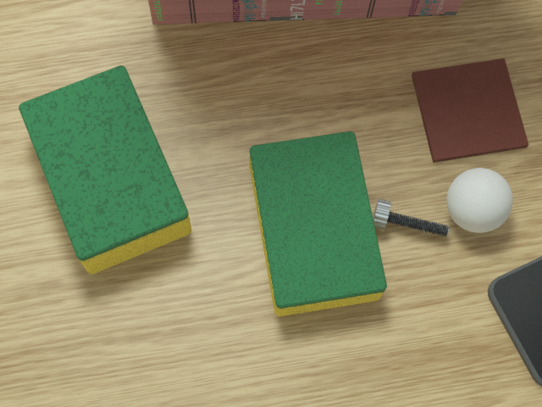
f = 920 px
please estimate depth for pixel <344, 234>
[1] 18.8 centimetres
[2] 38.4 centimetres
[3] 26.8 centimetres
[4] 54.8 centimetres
[4]
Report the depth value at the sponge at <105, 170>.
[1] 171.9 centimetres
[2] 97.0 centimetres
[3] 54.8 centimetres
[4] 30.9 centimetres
[3]
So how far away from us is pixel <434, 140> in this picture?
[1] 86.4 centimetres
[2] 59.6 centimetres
[2]
